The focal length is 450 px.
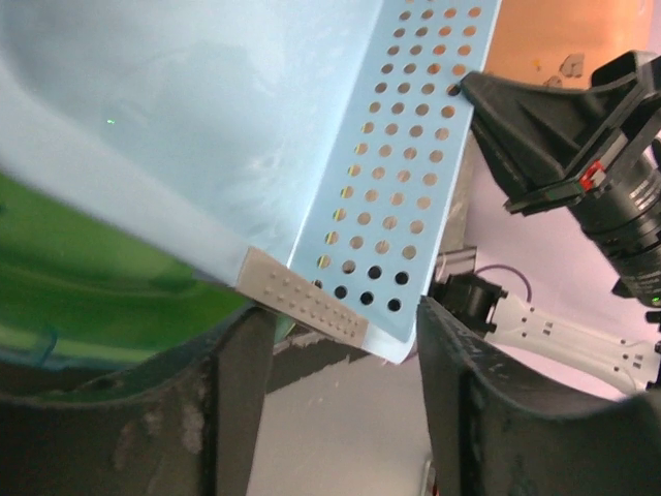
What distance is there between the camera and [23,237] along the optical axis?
290mm

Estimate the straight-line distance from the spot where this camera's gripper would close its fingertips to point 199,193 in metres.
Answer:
0.11

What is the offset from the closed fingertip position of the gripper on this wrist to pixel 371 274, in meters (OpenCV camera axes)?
(0.017, -0.004, 0.089)

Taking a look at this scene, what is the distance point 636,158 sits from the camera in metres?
0.25

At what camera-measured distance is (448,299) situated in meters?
0.57

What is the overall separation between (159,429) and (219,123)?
0.627 feet

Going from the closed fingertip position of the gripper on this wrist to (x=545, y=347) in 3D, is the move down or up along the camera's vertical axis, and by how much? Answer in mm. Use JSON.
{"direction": "down", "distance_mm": 101}

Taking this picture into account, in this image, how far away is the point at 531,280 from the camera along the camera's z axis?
0.81 meters

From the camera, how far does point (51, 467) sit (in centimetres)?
5.0

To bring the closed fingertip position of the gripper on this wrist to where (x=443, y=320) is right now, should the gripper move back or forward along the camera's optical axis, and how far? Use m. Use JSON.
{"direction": "back", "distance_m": 0.037}

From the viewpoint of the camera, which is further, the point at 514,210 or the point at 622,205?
the point at 514,210

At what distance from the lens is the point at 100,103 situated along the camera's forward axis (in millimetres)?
196

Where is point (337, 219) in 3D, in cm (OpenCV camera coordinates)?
(0.4, -1.7, 26.2)

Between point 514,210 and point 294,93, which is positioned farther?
point 514,210

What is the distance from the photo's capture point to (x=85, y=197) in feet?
0.31

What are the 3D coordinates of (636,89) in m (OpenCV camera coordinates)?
(0.190, -0.099, 0.262)

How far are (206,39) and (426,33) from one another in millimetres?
144

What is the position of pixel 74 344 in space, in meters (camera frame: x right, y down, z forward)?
(-0.133, 0.050, 0.241)

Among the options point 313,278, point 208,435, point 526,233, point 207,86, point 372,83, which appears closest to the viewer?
point 208,435

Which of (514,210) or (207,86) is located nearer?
(207,86)

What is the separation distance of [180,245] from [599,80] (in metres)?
0.34

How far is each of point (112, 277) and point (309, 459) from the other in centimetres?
35.4

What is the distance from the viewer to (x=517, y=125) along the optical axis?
0.836 feet

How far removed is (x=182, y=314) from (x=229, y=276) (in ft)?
0.85

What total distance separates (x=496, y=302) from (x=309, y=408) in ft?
0.87

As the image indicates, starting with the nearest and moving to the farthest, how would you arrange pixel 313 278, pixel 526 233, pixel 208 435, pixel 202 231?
pixel 208 435
pixel 202 231
pixel 313 278
pixel 526 233

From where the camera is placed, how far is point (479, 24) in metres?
0.27
